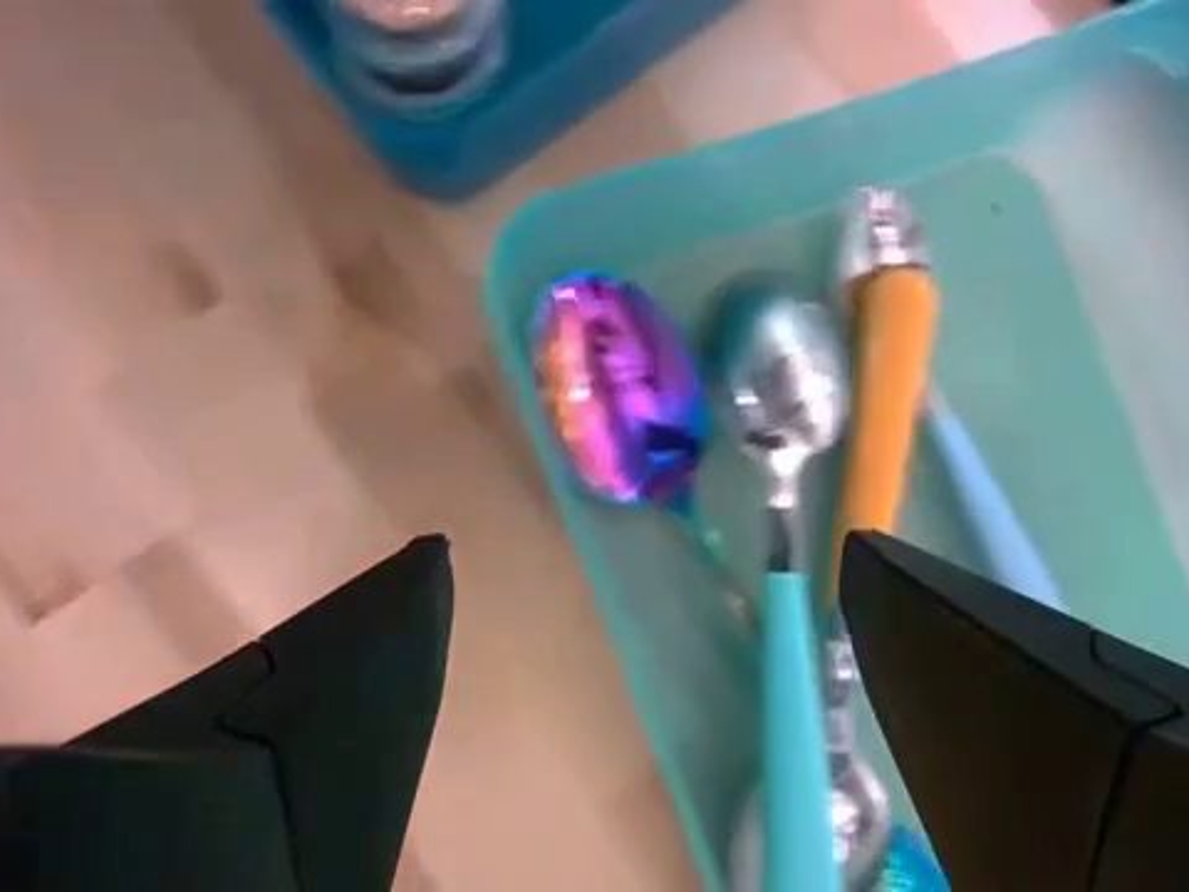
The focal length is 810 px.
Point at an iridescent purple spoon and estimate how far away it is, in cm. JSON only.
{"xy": [613, 392], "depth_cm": 19.3}
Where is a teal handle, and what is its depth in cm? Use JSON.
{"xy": [793, 719], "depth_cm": 19.6}
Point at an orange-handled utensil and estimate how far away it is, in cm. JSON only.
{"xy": [885, 375], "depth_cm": 21.9}
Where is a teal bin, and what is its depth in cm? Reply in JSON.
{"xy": [1140, 298], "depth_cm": 24.3}
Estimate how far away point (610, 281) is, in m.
0.193
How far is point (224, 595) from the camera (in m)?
0.211
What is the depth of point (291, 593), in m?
0.213
